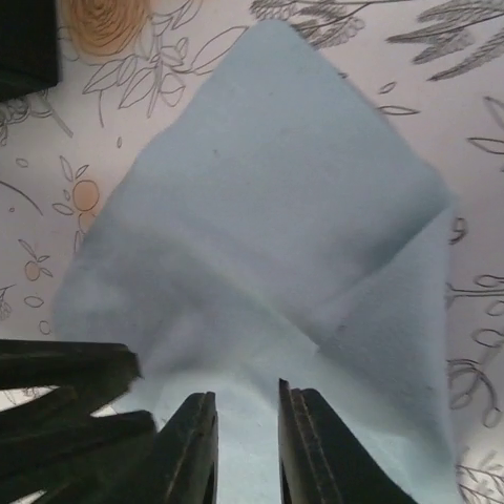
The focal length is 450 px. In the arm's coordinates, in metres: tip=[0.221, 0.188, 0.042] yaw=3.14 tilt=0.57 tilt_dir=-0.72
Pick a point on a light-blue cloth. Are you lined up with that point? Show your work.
Light-blue cloth: pixel (259, 267)
Spot straight below the gripper: (313, 367)
Offset right in the image ≈ -0.016 m
Offset up in the image ≈ 0.028 m
Image right, in the arm's axes = (cos(yaw), sin(yaw)) = (cos(3.14), sin(3.14)) = (-1.000, 0.002)
Image up, in the arm's axes = (-sin(yaw), cos(yaw)) = (-0.002, -1.000)
Move = offset right × image right + offset up × image up = -0.016 × (-1.000, 0.002) + 0.028 × (-0.002, -1.000) = (0.016, -0.028) m
New position = tip + move = (0.221, 0.188) + (0.016, -0.028) = (0.237, 0.160) m
Length of the move = √(0.016² + (-0.028)²) = 0.032 m
Lined up (within 0.02 m)? 0.032 ≥ 0.02, so no
